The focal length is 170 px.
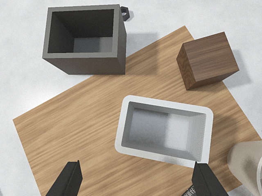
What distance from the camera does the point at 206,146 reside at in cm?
16.8

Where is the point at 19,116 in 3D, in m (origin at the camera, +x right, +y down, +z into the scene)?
(-0.182, 0.031, 0.273)

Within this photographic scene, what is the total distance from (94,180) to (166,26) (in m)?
0.264

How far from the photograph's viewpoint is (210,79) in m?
0.205

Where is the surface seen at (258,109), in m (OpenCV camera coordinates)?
(0.182, 0.016, 0.238)

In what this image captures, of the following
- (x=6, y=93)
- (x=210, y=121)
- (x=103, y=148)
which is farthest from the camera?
(x=6, y=93)

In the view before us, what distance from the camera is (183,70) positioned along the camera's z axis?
236 millimetres

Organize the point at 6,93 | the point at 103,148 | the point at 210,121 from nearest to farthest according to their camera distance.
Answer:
1. the point at 210,121
2. the point at 103,148
3. the point at 6,93

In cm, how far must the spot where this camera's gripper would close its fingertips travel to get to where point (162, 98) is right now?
16.4

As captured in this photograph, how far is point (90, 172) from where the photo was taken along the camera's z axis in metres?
0.248

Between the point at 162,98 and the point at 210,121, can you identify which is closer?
the point at 210,121

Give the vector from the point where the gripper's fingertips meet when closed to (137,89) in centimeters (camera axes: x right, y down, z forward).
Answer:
(0.7, -5.7, 15.8)

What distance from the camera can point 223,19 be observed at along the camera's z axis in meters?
0.264

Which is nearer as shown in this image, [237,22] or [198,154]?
[198,154]

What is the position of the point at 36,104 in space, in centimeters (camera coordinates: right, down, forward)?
(-15.5, 1.0, 27.4)

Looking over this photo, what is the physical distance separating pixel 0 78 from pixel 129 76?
226 mm

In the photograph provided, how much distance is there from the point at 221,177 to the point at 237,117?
0.281 feet

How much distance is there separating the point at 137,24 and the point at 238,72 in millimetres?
176

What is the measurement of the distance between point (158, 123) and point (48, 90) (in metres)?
0.187

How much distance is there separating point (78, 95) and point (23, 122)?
101 mm

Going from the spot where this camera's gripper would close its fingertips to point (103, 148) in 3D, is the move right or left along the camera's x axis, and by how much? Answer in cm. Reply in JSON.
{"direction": "left", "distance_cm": 4.5}

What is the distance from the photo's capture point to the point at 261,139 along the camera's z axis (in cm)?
23.1

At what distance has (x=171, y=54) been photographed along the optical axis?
0.263 metres

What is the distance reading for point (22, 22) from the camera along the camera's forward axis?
30.2 cm

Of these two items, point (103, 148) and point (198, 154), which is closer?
point (198, 154)

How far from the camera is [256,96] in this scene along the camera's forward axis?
241mm
